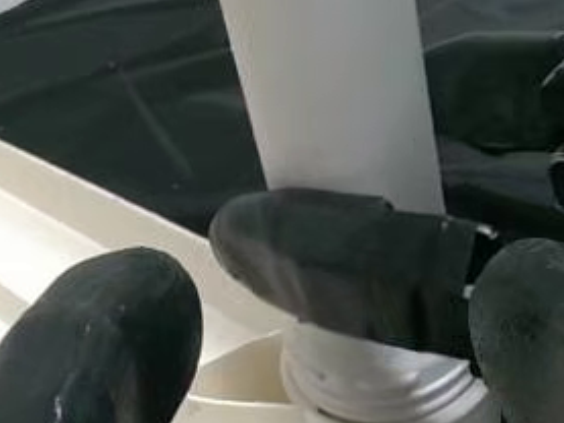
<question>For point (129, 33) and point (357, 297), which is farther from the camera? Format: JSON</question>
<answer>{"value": "point (129, 33)"}</answer>
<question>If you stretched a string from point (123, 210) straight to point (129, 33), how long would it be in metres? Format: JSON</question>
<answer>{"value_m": 0.254}</answer>
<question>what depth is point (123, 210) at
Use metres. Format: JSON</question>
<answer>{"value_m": 0.268}</answer>
